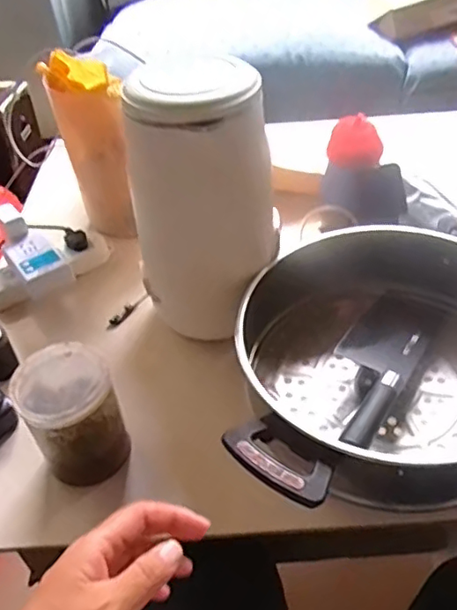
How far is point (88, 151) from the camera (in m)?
0.755
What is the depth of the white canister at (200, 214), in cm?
61.2
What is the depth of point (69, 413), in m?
0.512
